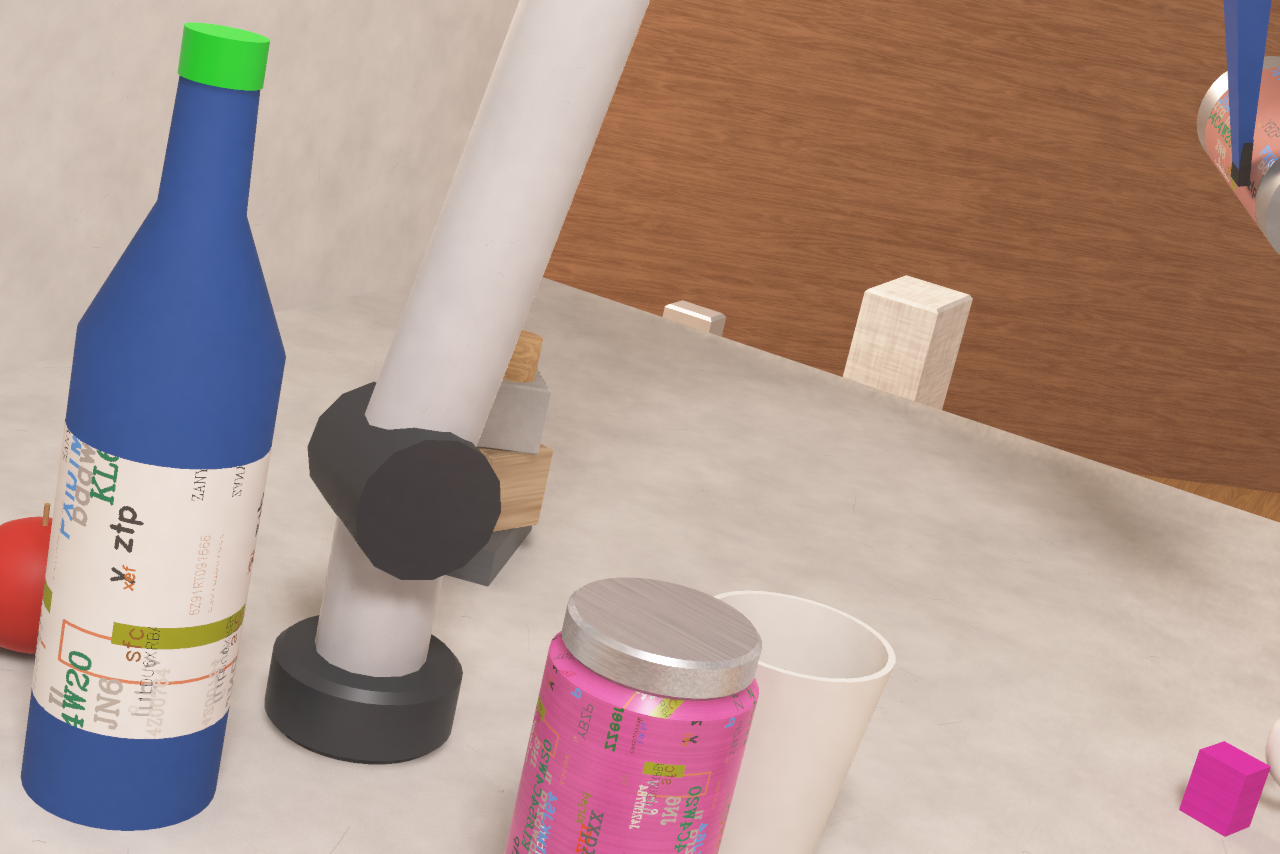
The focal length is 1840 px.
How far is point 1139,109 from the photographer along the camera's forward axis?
4117 mm

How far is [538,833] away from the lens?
2.127 ft

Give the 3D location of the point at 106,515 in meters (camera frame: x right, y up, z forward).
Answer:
(-0.193, -0.032, 0.665)

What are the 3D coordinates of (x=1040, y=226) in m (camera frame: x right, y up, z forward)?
(0.905, 0.453, 4.160)

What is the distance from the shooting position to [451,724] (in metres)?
0.819

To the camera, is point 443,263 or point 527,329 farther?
point 527,329

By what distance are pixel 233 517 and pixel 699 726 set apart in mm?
192

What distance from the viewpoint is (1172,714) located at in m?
1.033

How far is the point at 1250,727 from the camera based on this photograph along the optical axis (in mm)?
1039

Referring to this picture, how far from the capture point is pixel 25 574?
2.591 feet

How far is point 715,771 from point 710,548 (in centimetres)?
49.0

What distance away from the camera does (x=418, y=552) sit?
767 mm

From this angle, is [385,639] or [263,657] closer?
[385,639]

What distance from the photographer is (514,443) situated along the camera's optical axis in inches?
39.68

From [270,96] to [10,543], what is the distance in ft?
1.938

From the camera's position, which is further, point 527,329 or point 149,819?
point 527,329

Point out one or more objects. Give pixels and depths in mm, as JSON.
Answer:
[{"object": "block", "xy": [1224, 788], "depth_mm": 900}, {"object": "jar", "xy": [638, 723], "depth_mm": 621}]

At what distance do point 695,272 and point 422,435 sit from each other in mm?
3279
